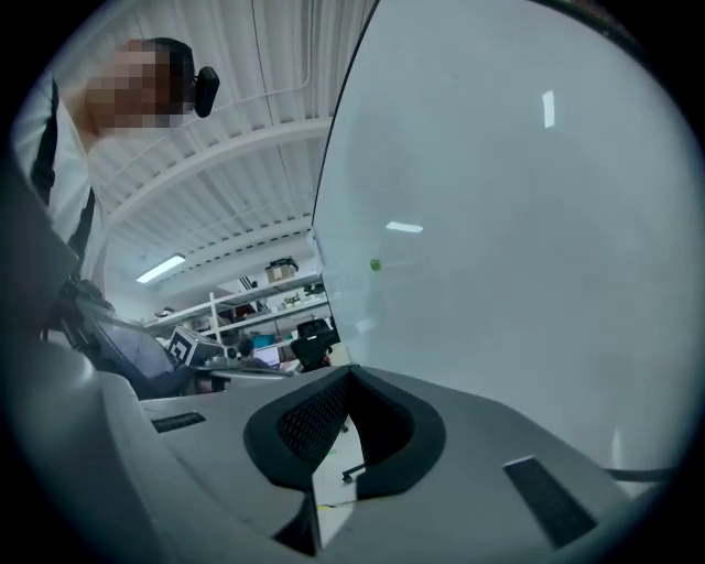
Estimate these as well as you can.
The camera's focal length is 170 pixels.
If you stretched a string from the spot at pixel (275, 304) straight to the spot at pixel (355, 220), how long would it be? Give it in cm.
268.9 centimeters
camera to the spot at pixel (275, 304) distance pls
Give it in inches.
108.1 inches
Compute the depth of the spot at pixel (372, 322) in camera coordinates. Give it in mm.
531 millimeters
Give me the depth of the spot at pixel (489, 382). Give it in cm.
19.1 centimeters
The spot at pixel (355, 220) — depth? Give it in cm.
49.2 centimeters
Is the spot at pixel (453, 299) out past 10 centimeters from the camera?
Yep
